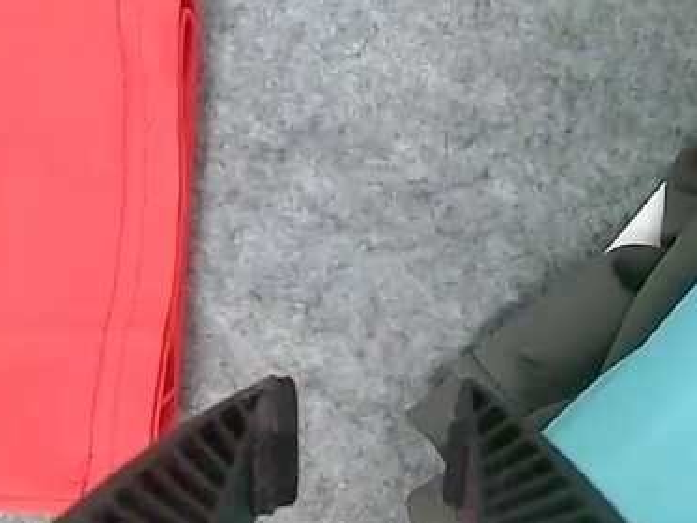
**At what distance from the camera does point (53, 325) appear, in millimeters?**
239 millimeters

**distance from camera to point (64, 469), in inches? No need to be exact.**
9 inches

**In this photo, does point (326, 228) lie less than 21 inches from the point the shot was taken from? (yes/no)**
Yes

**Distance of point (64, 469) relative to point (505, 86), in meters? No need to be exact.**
0.17 meters

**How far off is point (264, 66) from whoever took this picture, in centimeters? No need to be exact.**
24 centimeters

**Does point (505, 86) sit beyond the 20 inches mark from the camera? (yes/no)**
No

